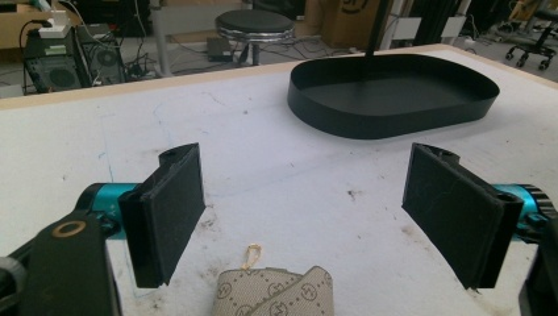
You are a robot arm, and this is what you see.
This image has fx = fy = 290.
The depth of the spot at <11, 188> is 216 mm.
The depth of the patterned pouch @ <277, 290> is 145 mm.
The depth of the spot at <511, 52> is 2925 mm.
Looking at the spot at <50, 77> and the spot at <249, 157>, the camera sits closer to the spot at <249, 157>.
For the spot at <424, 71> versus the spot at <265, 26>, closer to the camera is the spot at <424, 71>.
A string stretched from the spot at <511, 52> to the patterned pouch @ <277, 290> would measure 3850 mm.
